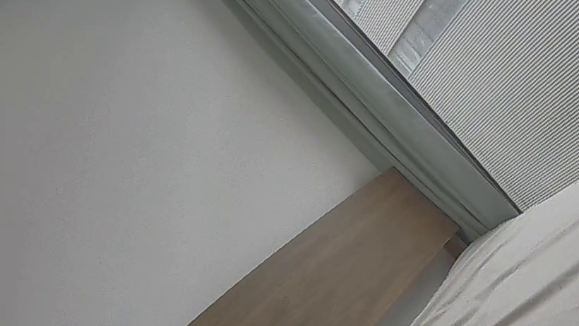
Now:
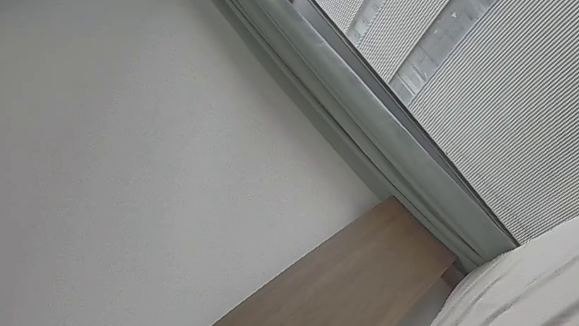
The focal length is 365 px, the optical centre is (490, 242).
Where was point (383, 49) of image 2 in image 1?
[377, 24]
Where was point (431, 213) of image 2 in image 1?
[432, 183]
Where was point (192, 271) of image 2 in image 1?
[193, 249]
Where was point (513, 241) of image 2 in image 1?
[516, 208]
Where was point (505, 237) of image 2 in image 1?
[508, 204]
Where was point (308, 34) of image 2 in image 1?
[303, 6]
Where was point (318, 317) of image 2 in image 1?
[322, 290]
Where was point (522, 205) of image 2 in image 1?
[525, 173]
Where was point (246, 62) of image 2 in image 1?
[240, 38]
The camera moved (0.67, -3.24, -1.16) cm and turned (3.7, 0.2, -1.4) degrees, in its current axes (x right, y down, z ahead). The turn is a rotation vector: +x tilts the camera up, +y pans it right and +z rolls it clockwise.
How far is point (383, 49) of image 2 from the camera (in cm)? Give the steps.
Same point in image 1: (377, 24)
Lens distortion: too large to triangulate
Depth ≈ 137.2 cm
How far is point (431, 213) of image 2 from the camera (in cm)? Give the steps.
Same point in image 1: (432, 183)
Lens distortion: small
With the camera's turn undone = (432, 183) rotated by (-3.7, -0.2, 1.4) degrees = (432, 206)
Disparity in y = 206 − 213 = -7 px, too small to triangulate
Depth ≈ 146.1 cm
